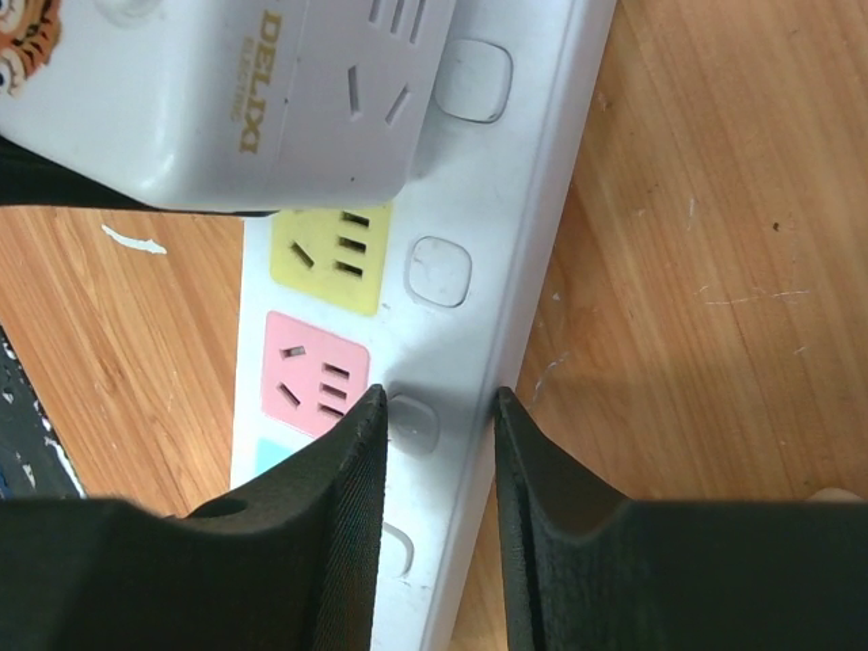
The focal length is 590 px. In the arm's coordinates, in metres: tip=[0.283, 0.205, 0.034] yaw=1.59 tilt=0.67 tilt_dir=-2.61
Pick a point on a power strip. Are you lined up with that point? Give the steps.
Power strip: pixel (392, 290)
Where the gripper would land if lowered straight down: (446, 398)
Gap right in the image ≈ -0.011 m
Gap up in the image ≈ 0.029 m
Image right, in the arm's axes = (cos(yaw), sin(yaw)) = (cos(1.59), sin(1.59)) = (-0.019, 1.000)
Image up, in the arm's axes = (-sin(yaw), cos(yaw)) = (-1.000, -0.019)
Move = gap right × image right + gap up × image up = -0.011 × (-0.019, 1.000) + 0.029 × (-1.000, -0.019) = (-0.029, -0.012) m
Target = tip + move = (0.283, 0.205) + (-0.029, -0.012) = (0.254, 0.193) m
Distance to move = √((-0.029)² + (-0.012)²) = 0.031 m
Lined up (within 0.02 m)? 0.031 ≥ 0.02, so no
